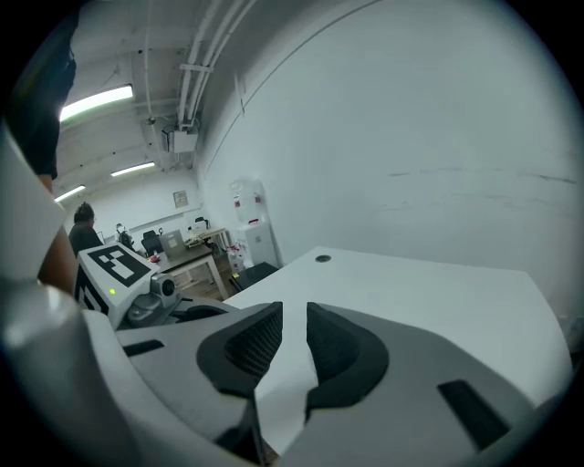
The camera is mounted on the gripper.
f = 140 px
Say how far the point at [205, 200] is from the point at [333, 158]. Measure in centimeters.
405 centimeters
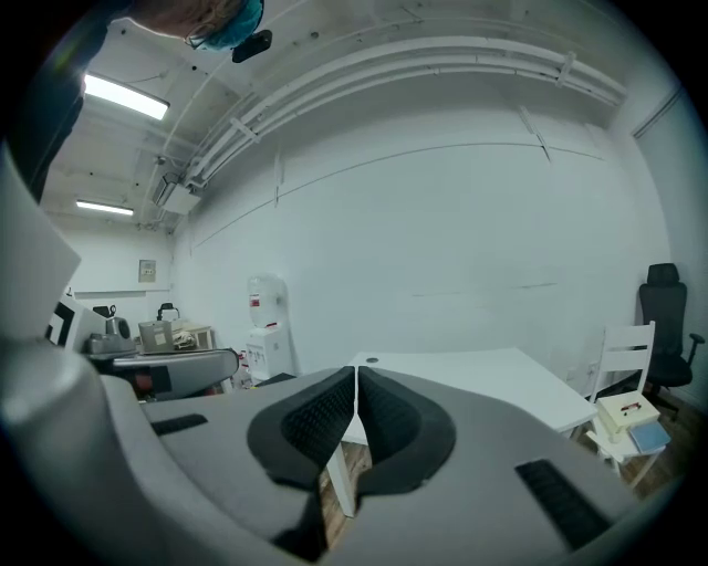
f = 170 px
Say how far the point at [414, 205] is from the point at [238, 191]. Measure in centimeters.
222 centimeters
